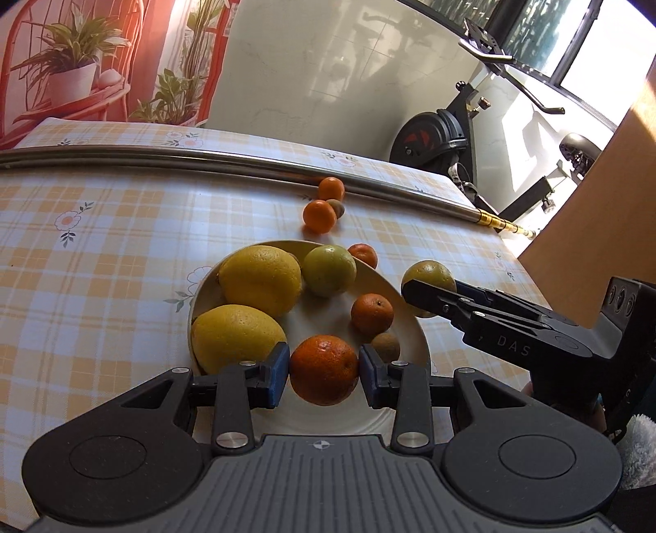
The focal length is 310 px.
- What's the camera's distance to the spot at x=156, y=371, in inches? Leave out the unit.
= 7
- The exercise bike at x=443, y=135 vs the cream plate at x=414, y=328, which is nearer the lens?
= cream plate
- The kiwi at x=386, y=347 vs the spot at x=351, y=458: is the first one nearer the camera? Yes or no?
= no
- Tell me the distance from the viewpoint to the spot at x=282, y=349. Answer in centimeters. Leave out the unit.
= 13
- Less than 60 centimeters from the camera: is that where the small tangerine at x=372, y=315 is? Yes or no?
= yes
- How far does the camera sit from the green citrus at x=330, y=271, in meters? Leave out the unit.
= 0.26
